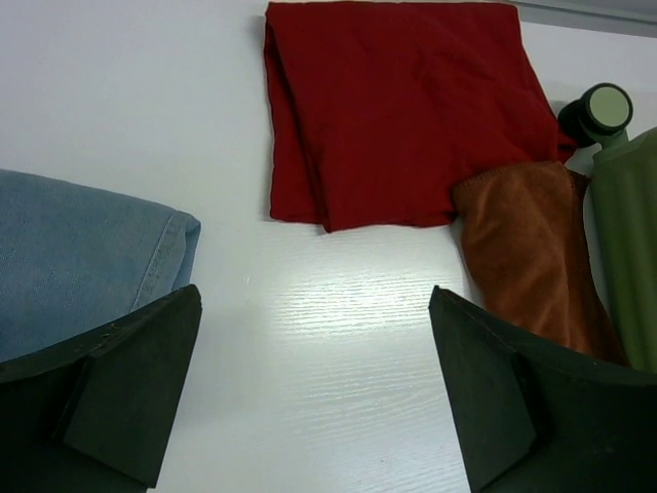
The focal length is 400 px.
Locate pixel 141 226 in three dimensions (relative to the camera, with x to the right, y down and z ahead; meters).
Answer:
(-0.140, -0.015, 0.293)

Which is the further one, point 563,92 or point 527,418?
point 563,92

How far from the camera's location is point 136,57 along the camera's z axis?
1.107 ft

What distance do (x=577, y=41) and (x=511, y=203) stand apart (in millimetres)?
278

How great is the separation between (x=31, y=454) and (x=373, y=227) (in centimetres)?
32.4

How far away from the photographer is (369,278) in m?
0.366

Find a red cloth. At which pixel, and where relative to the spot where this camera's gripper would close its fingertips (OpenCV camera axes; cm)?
(400, 103), offset (7.1, -15.3, 22.6)

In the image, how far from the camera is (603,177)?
0.426 m

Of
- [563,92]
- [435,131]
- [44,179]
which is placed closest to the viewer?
[44,179]

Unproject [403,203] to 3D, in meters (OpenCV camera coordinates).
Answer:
(0.064, -0.039, 0.361)

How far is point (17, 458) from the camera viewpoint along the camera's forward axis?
0.066 meters

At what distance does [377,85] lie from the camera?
0.367m

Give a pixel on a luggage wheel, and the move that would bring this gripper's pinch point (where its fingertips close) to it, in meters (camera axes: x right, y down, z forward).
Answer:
[604, 108], offset (0.292, -0.164, 0.269)

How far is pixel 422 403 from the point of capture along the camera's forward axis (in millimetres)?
362

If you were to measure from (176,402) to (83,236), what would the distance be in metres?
0.206

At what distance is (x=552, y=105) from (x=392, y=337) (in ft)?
1.089

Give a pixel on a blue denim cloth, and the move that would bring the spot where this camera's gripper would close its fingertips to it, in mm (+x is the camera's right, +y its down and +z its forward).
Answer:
(72, 257), offset (-175, -11, 129)

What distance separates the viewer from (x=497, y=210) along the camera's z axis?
0.374 metres

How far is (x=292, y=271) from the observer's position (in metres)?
0.347

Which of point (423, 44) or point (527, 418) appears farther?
point (423, 44)
